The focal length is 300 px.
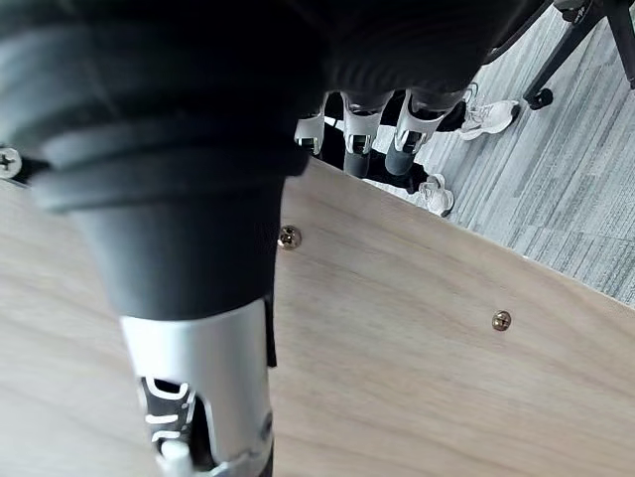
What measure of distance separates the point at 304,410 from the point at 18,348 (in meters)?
0.120

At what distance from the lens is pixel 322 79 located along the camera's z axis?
63 millimetres

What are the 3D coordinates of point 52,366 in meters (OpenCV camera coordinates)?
(-0.103, 0.046, 0.117)

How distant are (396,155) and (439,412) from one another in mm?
140

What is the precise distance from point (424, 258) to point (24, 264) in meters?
0.162

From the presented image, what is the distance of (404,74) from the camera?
0.248 ft

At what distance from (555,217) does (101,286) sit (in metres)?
1.046

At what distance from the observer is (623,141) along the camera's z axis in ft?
2.390

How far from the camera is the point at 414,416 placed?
15.0cm

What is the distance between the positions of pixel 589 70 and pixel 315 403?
1270mm

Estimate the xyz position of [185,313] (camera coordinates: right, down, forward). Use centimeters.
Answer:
(-2.5, 1.2, 5.9)

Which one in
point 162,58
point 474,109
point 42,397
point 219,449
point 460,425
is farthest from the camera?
point 474,109

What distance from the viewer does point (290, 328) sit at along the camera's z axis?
131 millimetres

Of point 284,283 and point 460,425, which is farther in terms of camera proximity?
point 460,425

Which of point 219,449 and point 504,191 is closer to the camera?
point 219,449

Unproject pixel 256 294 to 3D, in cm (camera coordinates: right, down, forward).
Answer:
(-1.2, 1.0, 6.5)

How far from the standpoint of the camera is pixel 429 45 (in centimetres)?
6.7

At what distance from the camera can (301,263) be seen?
0.127 meters

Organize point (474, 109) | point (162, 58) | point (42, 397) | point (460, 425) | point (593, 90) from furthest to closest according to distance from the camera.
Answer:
point (474, 109), point (593, 90), point (460, 425), point (42, 397), point (162, 58)

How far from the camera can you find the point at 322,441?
5.62 inches

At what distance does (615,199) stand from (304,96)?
3.238ft

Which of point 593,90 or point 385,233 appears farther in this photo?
point 593,90

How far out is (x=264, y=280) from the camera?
0.218 feet
